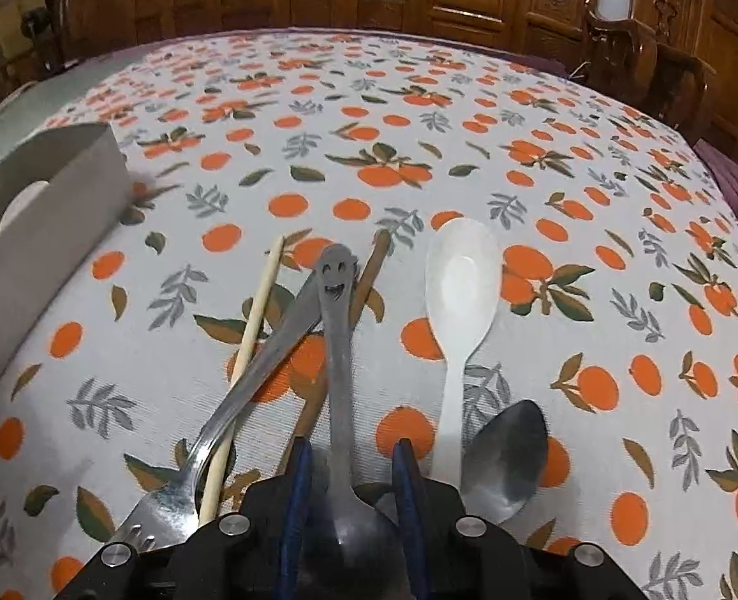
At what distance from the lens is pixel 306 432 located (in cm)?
12.9

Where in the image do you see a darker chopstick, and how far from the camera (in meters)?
[367,282], 0.174 meters

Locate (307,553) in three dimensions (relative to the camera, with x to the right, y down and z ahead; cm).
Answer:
(-1.9, 7.8, 10.3)

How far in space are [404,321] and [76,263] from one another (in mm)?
183

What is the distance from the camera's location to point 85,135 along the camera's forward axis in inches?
7.69

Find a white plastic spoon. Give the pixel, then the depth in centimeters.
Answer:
(460, 288), 16.2 centimeters

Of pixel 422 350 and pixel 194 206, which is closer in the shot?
pixel 422 350

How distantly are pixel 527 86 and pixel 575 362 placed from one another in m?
0.375

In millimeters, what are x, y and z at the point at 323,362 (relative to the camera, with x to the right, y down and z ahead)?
(-17, 24, 148)

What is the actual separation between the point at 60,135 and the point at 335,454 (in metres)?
0.284

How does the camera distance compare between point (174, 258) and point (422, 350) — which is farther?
point (174, 258)

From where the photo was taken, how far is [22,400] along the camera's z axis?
127mm

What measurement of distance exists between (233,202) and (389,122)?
0.141 meters

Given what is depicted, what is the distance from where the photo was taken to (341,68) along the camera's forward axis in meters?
0.372

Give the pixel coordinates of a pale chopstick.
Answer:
(252, 333)

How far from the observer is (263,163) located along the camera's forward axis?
238 mm

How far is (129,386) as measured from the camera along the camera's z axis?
0.137m

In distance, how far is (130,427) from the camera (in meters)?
0.126

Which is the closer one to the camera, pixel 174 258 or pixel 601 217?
pixel 174 258

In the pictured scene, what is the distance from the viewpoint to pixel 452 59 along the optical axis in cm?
42.8

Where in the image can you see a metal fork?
[240, 397]
